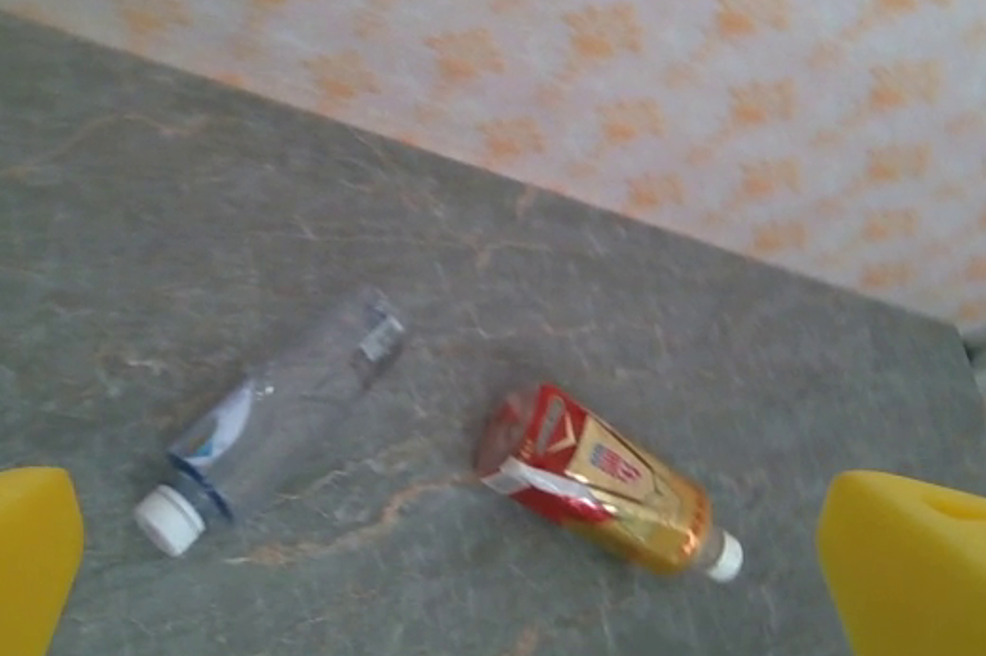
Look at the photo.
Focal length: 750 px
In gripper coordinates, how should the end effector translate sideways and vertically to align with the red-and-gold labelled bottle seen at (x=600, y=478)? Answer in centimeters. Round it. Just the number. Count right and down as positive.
[9, 26]
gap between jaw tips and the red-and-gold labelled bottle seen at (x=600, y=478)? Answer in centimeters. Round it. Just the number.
39
